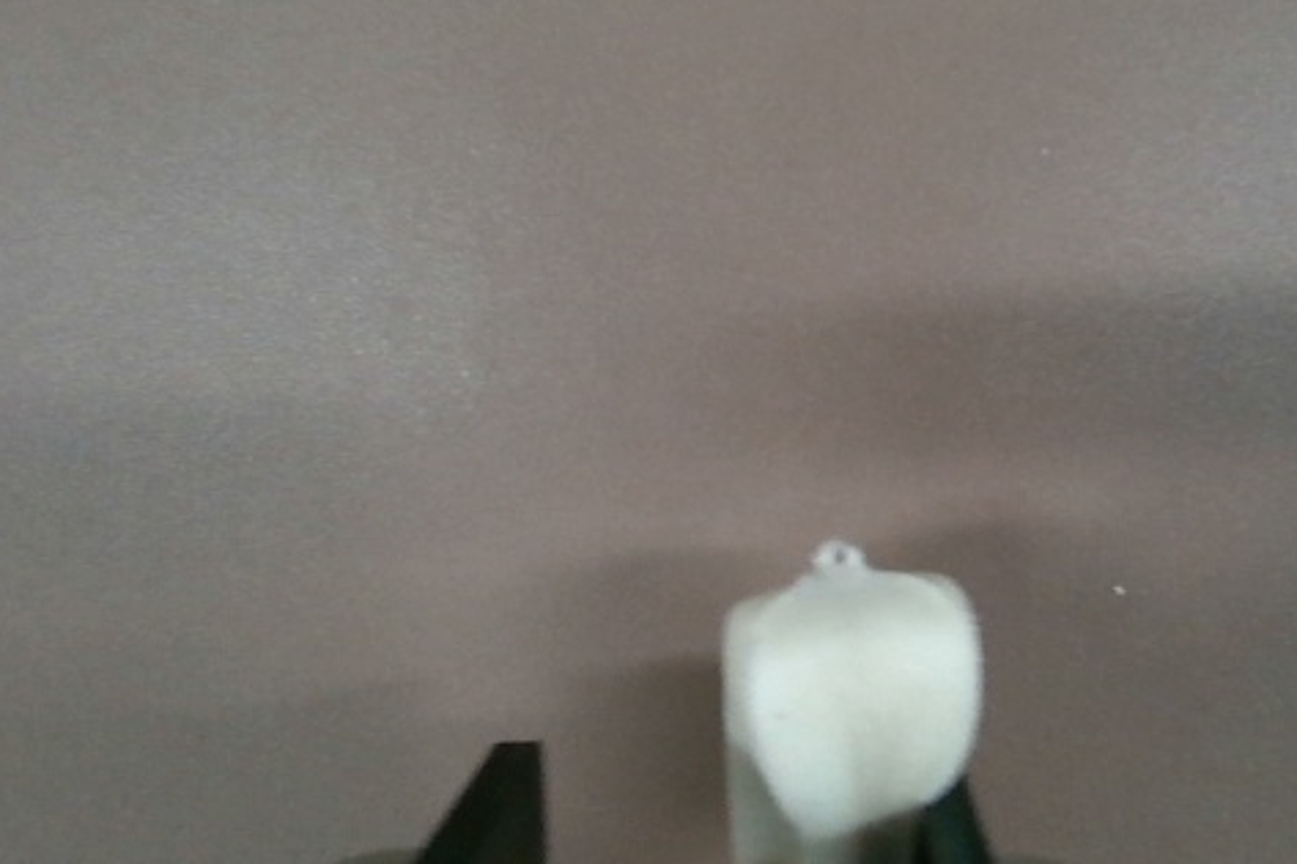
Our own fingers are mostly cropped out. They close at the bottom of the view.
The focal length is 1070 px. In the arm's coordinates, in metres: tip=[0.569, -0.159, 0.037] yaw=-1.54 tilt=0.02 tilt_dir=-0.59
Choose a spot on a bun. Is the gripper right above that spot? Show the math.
Bun: pixel (840, 821)
Where the gripper would land: (720, 838)
Error right in the picture ≈ 0.018 m
Error up in the picture ≈ 0.016 m
Picture right, in the arm's axes = (cos(yaw), sin(yaw)) = (cos(-1.54), sin(-1.54)) = (0.031, -1.000)
Picture up, in the arm's axes = (-sin(yaw), cos(yaw)) = (1.000, 0.031)
Move = error right · picture right + error up · picture up = 0.018 · (0.031, -1.000) + 0.016 · (1.000, 0.031) = (0.017, -0.018) m
New position = tip + move = (0.569, -0.159) + (0.017, -0.018) = (0.586, -0.177) m
Length of the move = √(0.017² + (-0.018)²) = 0.025 m
Lined up (within 0.02 m)? 0.025 ≥ 0.02, so no
